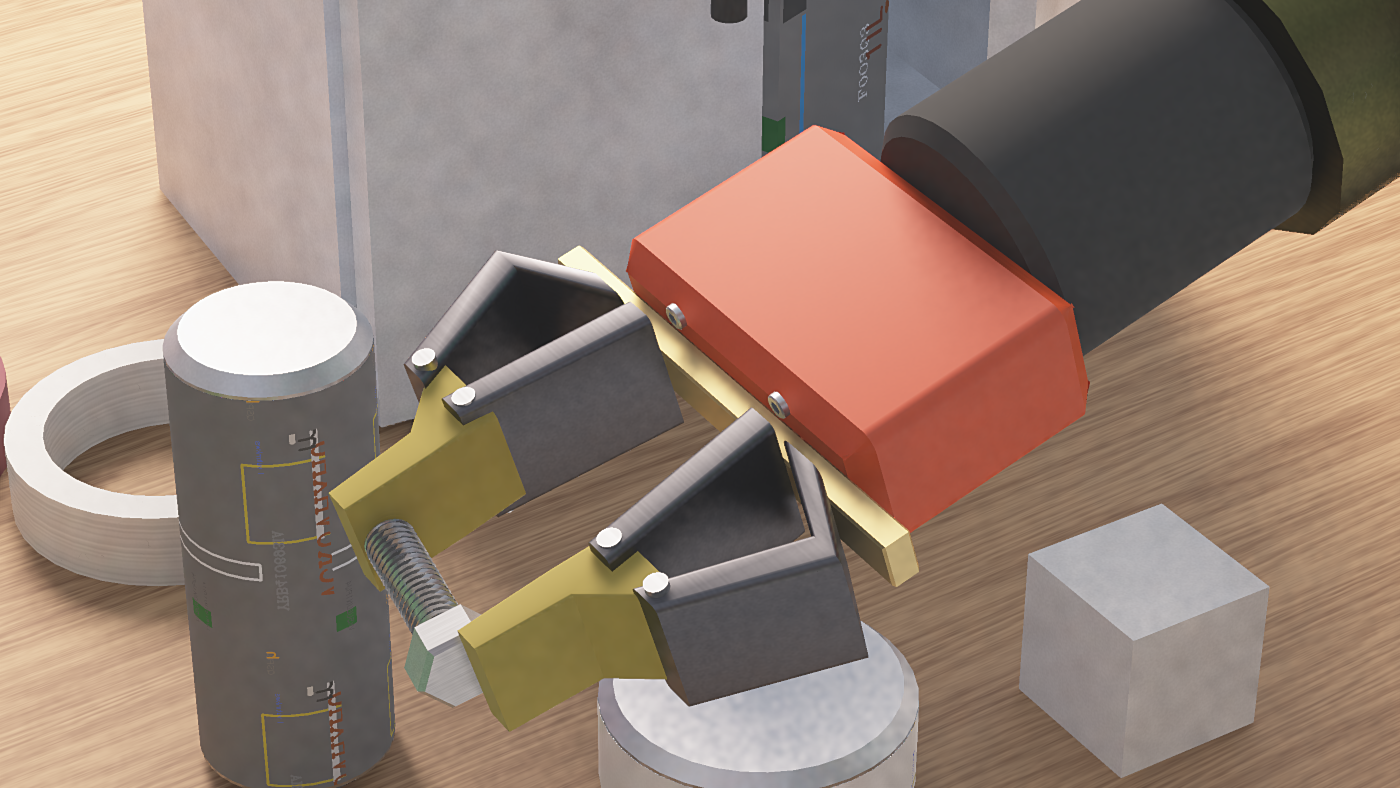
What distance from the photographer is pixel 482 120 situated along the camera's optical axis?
1018 millimetres

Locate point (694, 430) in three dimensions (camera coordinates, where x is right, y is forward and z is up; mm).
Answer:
(-2, 1061, -11)

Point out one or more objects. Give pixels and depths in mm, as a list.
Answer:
- block (1142, 639): 895 mm

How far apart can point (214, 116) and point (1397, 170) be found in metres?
0.546

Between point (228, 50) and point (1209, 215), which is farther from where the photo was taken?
point (228, 50)

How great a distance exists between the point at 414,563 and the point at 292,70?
1.453ft

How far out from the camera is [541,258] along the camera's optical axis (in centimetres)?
105.5

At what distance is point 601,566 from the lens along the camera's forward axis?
1.933 feet

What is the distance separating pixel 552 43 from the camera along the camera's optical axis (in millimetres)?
1017

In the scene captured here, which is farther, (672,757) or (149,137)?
(149,137)

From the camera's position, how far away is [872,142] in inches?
46.48

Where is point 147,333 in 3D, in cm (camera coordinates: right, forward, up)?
(-18.0, 110.8, 2.0)

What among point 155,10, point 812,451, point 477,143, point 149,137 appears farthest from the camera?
point 149,137

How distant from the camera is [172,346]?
2.793 ft

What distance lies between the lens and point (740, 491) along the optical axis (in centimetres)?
60.1

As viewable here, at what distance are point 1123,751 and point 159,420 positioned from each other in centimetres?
33.1

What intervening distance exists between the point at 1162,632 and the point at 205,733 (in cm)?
25.7

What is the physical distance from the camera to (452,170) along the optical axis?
102.2 cm
